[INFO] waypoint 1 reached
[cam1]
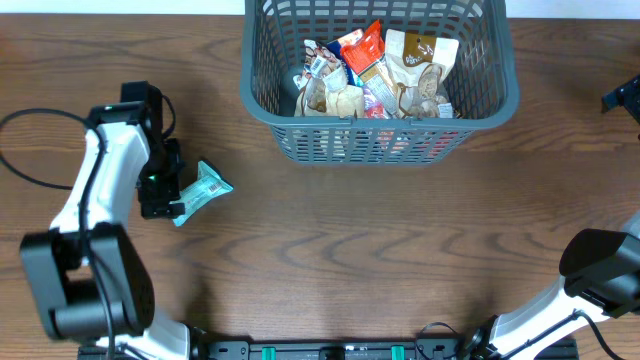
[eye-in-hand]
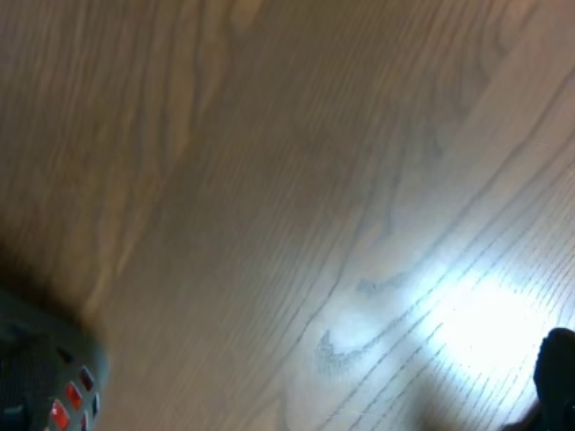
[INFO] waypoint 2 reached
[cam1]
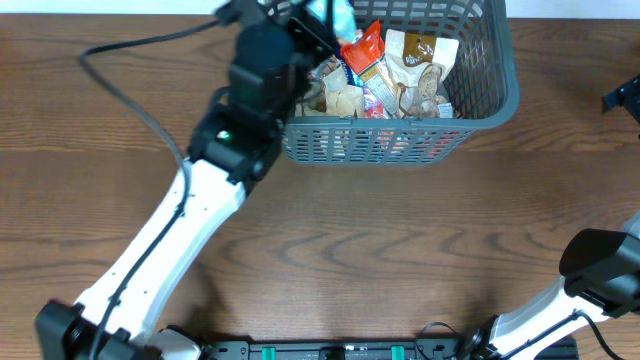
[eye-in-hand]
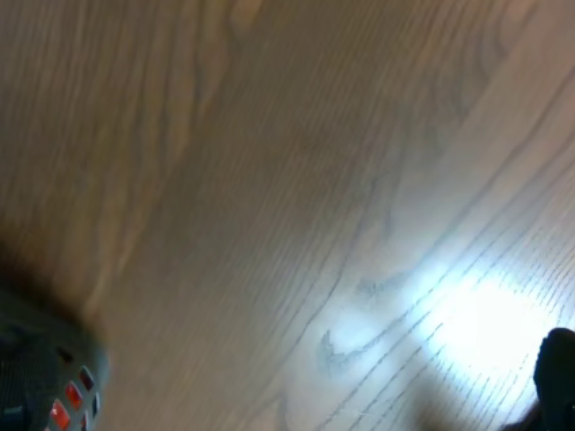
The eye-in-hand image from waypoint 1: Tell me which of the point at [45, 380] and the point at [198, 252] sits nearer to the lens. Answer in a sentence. The nearer one is the point at [45, 380].
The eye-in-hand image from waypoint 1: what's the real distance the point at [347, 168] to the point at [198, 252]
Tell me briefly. approx 14.3 centimetres
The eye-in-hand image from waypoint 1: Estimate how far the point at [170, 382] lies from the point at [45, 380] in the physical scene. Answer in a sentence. The distance is about 34.8 centimetres.
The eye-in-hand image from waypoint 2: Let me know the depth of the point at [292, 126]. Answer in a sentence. I'd say 34.6 centimetres.
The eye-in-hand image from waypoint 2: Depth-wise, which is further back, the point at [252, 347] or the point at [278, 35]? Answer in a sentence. That's the point at [252, 347].
